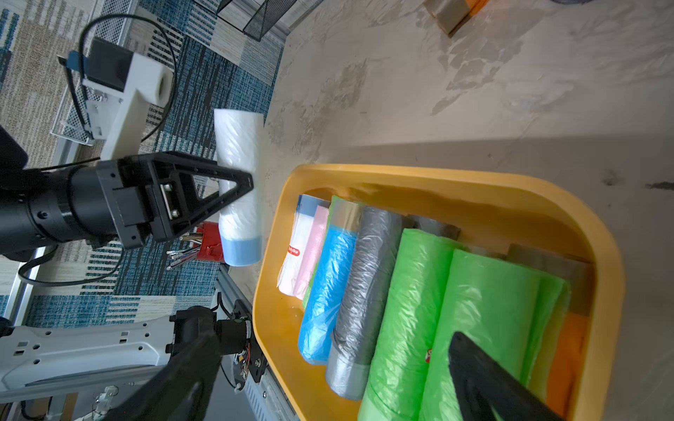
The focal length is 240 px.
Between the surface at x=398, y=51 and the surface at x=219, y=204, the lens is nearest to the surface at x=219, y=204.
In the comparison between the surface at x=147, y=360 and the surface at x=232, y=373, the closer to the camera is the surface at x=147, y=360.
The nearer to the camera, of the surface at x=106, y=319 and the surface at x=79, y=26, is the surface at x=79, y=26.
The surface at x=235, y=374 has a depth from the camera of 509 mm.
